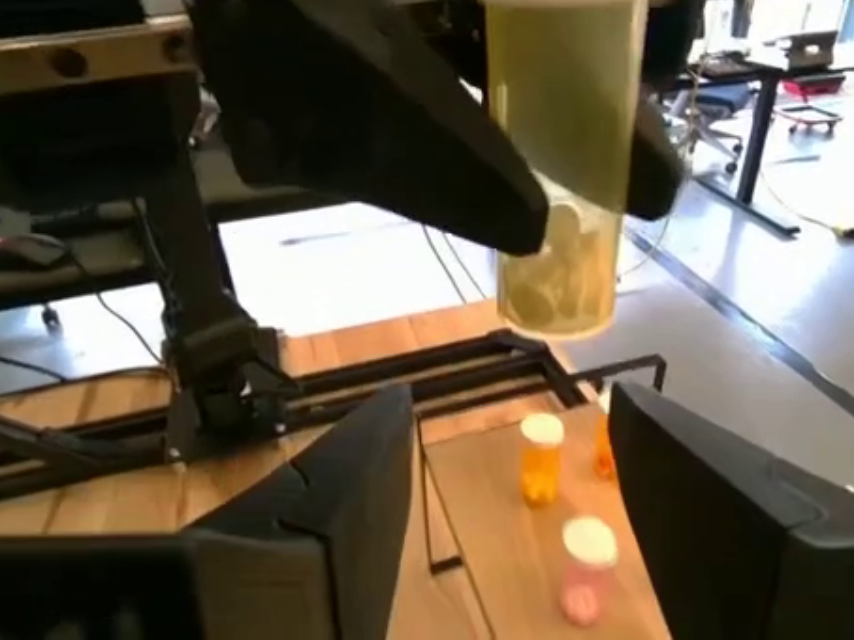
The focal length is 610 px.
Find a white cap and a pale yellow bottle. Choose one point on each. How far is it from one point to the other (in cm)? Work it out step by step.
White cap: pixel (591, 544), depth ≈ 30.6 cm
Pale yellow bottle: pixel (567, 8), depth ≈ 7.9 cm
Gap in the image plane ≈ 16.8 cm
Depth gap = 30.6 - 7.9 = 22.7 cm
Straight-line distance = √(gap in the image plane² + depth gap²) = √(16.8² + 22.7²) = 28.2 cm
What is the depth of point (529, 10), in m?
0.08
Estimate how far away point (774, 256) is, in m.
2.73
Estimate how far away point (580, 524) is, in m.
0.32
